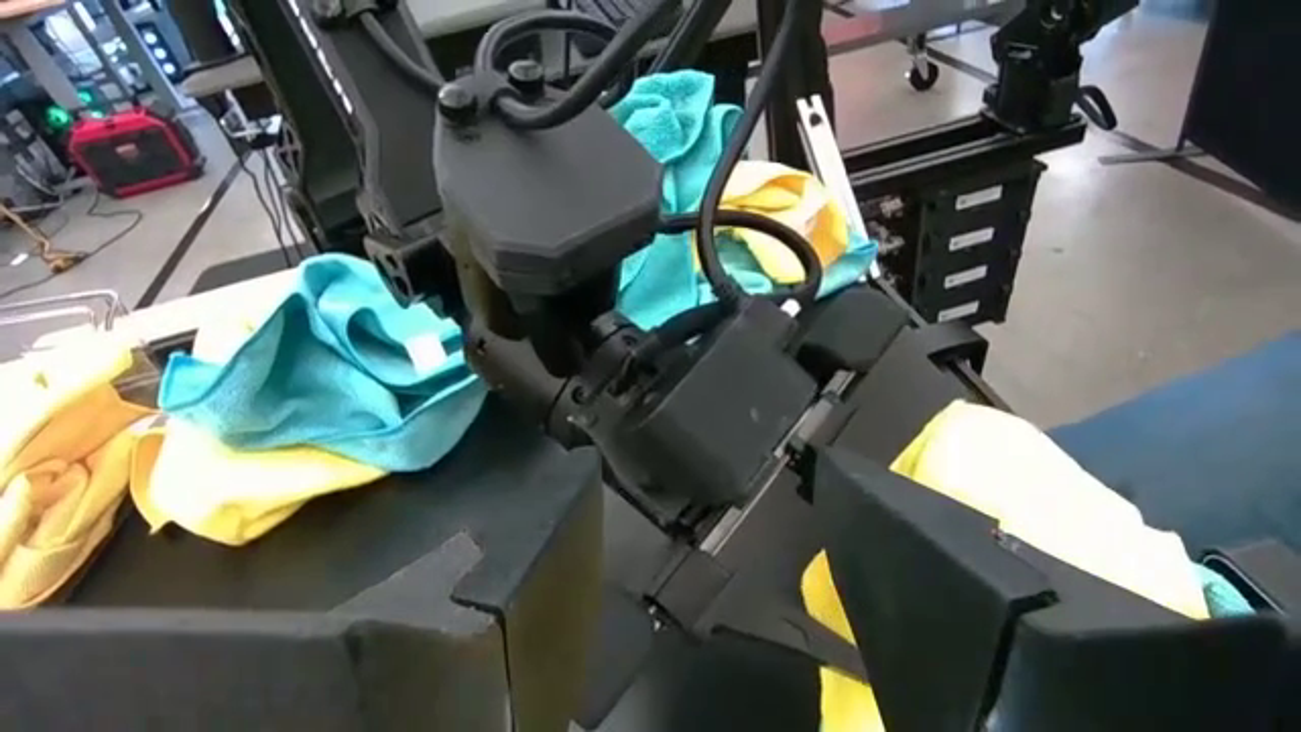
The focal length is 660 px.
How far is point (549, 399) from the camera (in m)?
0.235
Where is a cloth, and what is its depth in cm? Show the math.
Pixel: (66, 415)
Endpoints: (76, 342), (76, 572)
Size in pixels = 572 - 342 = 230 px
Real size ≈ 14.2 cm
Depth = focal length * real size / size in pixels = 660 * 14.2 / 230 = 40.7 cm
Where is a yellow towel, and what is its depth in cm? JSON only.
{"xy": [982, 456], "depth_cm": 25.1}
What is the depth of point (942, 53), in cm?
315.3
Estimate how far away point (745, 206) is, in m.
0.474
